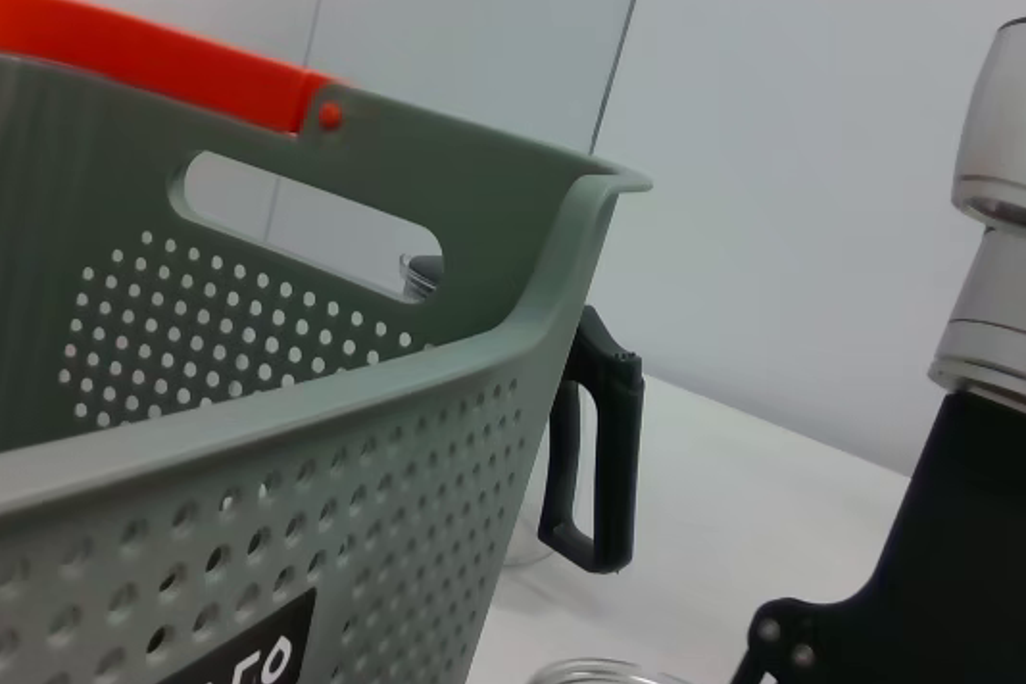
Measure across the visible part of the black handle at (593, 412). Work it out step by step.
True span: about 10.4 cm
Edge pixels: (584, 567), (600, 320)
Span in the image = sqrt((600 - 584)^2 + (567 - 320)^2) = 248 px
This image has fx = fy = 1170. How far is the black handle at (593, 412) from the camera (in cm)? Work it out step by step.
Distance = focal length * true span / span in the image = 1170 * 10.4 / 248 = 49.1 cm
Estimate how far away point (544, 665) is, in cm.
44.7
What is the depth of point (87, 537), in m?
0.157
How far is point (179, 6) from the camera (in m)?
0.511
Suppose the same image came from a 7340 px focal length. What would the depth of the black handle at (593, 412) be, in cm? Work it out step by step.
Distance = focal length * true span / span in the image = 7340 * 10.4 / 248 = 307.8 cm
